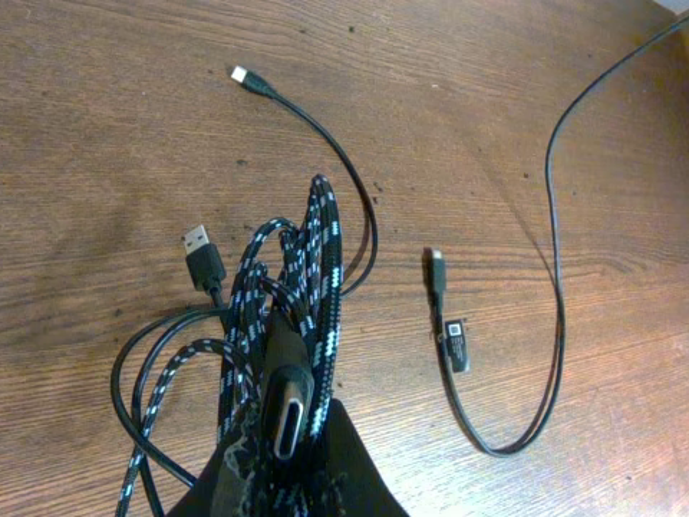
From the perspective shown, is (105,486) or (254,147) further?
(254,147)

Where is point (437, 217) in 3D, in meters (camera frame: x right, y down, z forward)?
(0.069, -0.031, 0.359)

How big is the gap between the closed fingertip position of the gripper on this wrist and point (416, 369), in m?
0.23

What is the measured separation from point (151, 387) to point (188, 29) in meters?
0.20

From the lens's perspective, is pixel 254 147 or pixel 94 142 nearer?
pixel 94 142

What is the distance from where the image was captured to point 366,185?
0.33 metres

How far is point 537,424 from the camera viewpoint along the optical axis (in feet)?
1.23

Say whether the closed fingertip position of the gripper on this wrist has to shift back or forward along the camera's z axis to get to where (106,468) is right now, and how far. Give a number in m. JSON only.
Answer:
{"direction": "forward", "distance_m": 0.100}

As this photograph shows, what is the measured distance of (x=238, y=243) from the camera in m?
0.26

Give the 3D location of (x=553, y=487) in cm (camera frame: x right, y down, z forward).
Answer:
(15.8, 17.4, 36.7)

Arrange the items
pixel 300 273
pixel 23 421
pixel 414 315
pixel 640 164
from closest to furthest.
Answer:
pixel 300 273 < pixel 23 421 < pixel 414 315 < pixel 640 164

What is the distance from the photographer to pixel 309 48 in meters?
0.32

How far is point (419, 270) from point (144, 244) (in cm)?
18.9

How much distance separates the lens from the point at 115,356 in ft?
0.68

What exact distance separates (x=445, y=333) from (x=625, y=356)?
0.819 feet

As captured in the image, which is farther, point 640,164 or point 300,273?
point 640,164

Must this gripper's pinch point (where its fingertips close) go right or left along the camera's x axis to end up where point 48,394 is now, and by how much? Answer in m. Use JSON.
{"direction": "left", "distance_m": 0.117}

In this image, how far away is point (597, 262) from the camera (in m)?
0.48

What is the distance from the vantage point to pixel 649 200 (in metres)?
0.59

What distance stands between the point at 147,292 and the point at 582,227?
0.42m

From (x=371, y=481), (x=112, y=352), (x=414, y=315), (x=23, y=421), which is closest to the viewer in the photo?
(x=371, y=481)

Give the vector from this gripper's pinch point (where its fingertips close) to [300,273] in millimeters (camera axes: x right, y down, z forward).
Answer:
(-1, -30, 19)

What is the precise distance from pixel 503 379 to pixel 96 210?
302 millimetres

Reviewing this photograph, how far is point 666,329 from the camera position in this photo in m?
0.54

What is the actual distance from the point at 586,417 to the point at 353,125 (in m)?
0.31

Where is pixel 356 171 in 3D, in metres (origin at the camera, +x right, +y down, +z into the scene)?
(0.008, -0.060, 0.322)

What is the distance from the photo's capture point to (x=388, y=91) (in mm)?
361
